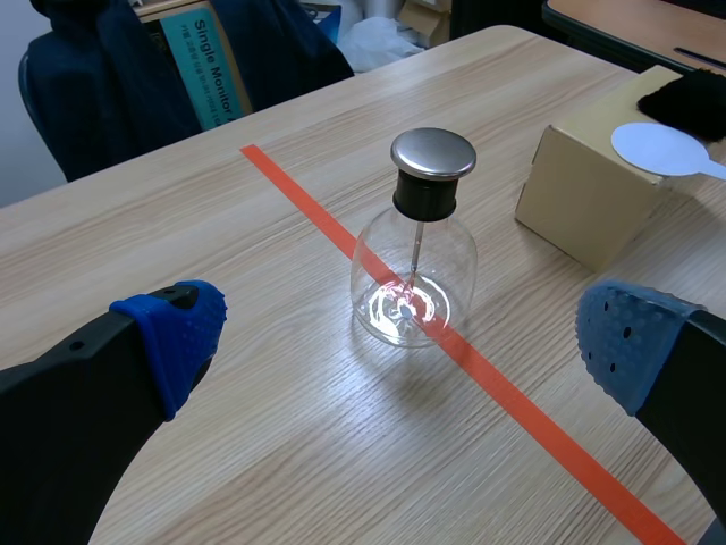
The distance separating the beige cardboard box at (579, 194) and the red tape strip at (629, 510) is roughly 0.238 meters.
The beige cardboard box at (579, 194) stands 0.104 meters high.
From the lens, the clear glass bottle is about 0.297 meters away.
